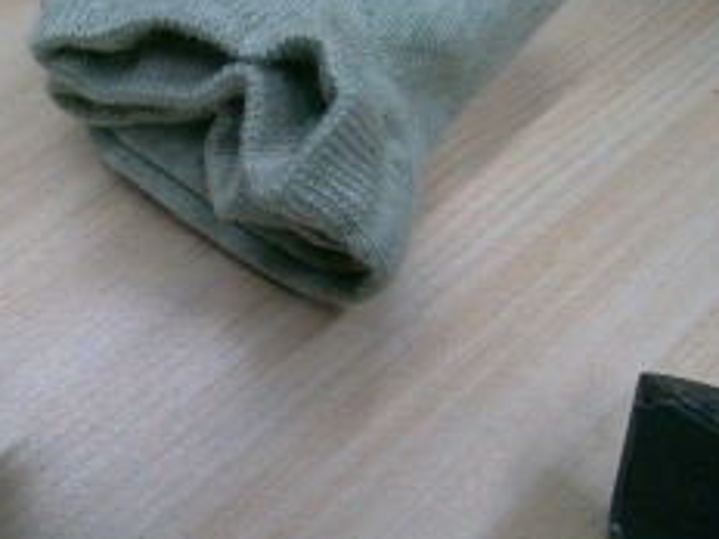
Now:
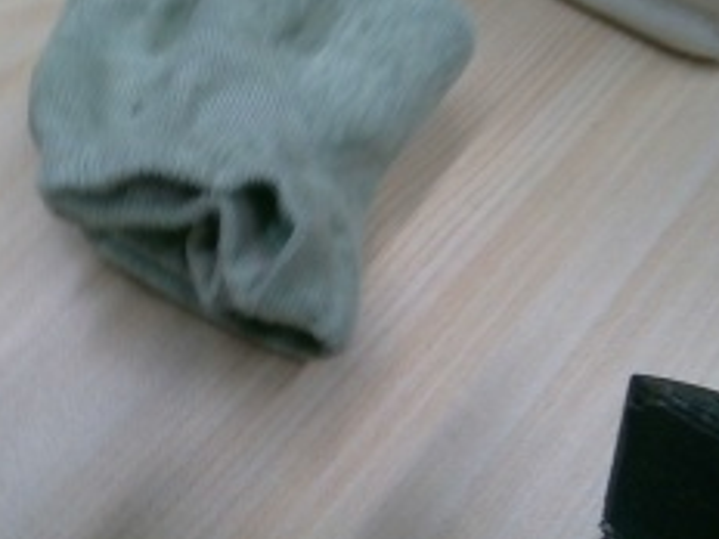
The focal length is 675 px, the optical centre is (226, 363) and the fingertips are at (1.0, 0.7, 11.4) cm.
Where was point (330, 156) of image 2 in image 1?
[392, 59]
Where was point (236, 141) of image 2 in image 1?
[276, 8]
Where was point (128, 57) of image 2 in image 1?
out of view
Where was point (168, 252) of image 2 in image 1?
[185, 158]
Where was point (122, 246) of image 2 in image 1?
[133, 152]
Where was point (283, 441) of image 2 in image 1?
[299, 403]
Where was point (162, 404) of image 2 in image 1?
[155, 342]
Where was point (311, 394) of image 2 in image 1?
[341, 352]
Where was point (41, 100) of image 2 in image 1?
out of view
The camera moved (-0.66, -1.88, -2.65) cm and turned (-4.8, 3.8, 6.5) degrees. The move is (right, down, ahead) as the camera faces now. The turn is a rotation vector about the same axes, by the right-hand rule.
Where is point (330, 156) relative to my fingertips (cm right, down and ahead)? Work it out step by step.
Match in image 1: (392, 59)
Lens distortion: small
With the camera's turn undone = (392, 59) rotated by (4.8, -3.8, -6.5) degrees = (312, -23)
Parallax in y = -23 − 156 = -179 px
Pixels from centre = -23 − 363 = -386 px
Depth = (focal length × move down − pixels from centre × move ahead) ÷ parallax = (675 × (-1.88) − (-386) × (-2.65)) ÷ (-179) = (-1269 − 1022.9) ÷ (-179) = -2291.9 ÷ (-179) = 12.8 cm
Right of the camera = (x − centre x) × depth ÷ focal length = (330 − 226) × 12.8 ÷ 675 = 2.0 cm
Down from the camera = (y − centre y) × depth ÷ focal length = (156 − 363) × 12.8 ÷ 675 = -3.9 cm
Offset = (right, down, depth) − fingertips = (2.0, -3.9, 12.8) − (1.0, 0.7, 11.4) = (1.0, -4.6, 1.4) cm
If I closed now, would that point be between the fingertips? no
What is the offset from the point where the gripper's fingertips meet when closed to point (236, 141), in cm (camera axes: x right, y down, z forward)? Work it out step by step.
Match in image 1: (276, 8)
Lens distortion: small
With the camera's turn undone = (276, 8) rotated by (4.8, -3.8, -6.5) degrees = (187, -68)
Parallax in y = -68 − 141 = -209 px
Pixels from centre = -68 − 363 = -431 px
Depth = (focal length × move down − pixels from centre × move ahead) ÷ parallax = (675 × (-1.88) − (-431) × (-2.65)) ÷ (-209) = (-1269 − 1142.15) ÷ (-209) = -2411.15 ÷ (-209) = 11.5 cm
Right of the camera = (x − centre x) × depth ÷ focal length = (236 − 226) × 11.5 ÷ 675 = 0.2 cm
Down from the camera = (y − centre y) × depth ÷ focal length = (141 − 363) × 11.5 ÷ 675 = -3.8 cm
Offset = (right, down, depth) − fingertips = (0.2, -3.8, 11.5) − (1.0, 0.7, 11.4) = (-0.8, -4.5, 0.1) cm
If I closed now, would that point be between the fingertips? no
